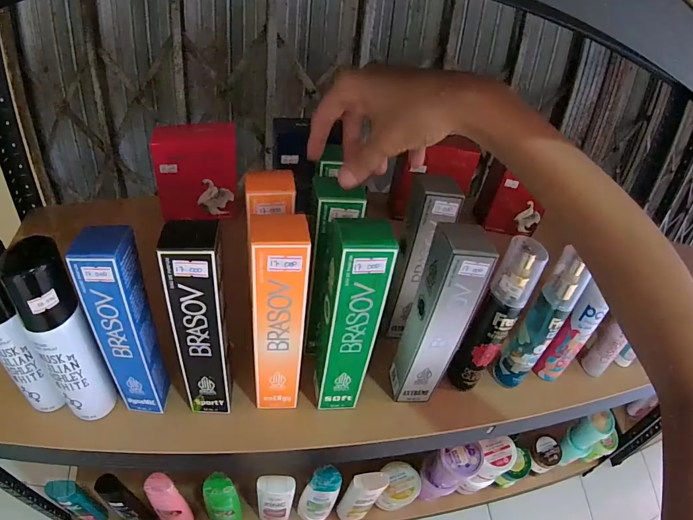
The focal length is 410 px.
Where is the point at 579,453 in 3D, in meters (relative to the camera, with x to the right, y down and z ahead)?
(0.527, 0.384, 0.702)

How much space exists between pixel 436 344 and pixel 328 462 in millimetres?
306

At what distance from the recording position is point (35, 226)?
49.1cm

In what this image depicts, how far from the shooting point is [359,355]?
310 millimetres

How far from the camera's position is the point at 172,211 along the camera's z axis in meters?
0.496

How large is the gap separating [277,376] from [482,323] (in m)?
0.186

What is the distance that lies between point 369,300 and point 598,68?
82.1 centimetres

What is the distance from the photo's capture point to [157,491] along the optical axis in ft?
1.447

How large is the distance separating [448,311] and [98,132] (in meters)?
0.680

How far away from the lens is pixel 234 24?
655 mm

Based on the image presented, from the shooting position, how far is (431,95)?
205 millimetres

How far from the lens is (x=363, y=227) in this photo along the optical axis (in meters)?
0.249

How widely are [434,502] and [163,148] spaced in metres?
0.735

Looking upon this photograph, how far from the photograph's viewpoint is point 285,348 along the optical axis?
292mm

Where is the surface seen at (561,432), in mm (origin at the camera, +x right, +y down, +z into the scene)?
(481, 343, 731)

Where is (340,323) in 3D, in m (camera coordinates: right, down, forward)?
(-0.004, 0.044, 0.281)

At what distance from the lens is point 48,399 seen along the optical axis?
27.1 centimetres
